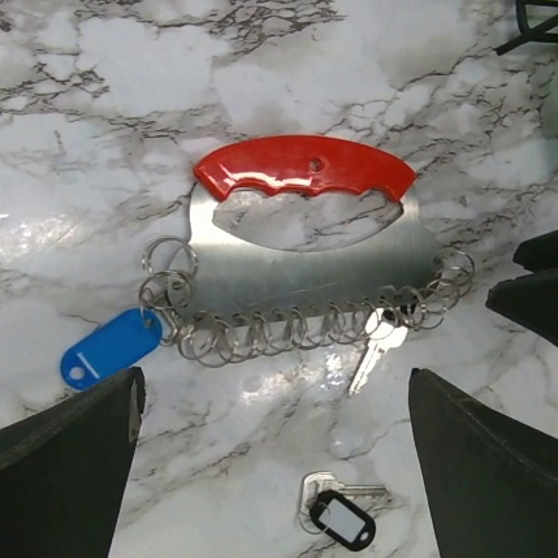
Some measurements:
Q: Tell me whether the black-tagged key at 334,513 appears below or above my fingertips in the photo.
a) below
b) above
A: a) below
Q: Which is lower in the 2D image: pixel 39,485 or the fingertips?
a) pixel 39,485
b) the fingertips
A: a) pixel 39,485
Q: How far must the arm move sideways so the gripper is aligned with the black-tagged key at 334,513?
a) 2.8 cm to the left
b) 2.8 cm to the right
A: b) 2.8 cm to the right
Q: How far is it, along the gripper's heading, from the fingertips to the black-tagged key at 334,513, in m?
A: 0.015 m
